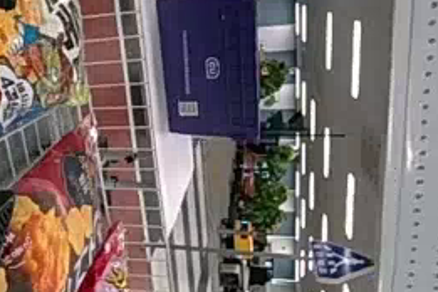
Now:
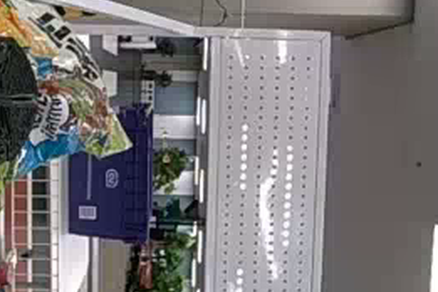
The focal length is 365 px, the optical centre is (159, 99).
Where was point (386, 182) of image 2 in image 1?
out of view
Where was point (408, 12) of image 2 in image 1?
out of view
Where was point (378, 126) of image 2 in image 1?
out of view
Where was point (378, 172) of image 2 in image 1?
out of view
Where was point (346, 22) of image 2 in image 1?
out of view
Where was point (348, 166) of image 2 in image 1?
out of view
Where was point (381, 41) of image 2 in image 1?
out of view
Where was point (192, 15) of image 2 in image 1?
out of view
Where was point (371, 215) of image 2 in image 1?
out of view
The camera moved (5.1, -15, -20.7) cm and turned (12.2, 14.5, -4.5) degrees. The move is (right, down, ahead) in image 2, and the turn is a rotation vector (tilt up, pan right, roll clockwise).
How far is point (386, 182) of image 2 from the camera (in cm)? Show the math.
Match in image 1: out of view, so can't triangulate
Estimated depth ≈ 237.7 cm
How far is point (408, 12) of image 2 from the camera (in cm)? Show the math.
Match in image 1: out of view, so can't triangulate
Estimated depth ≈ 217.6 cm
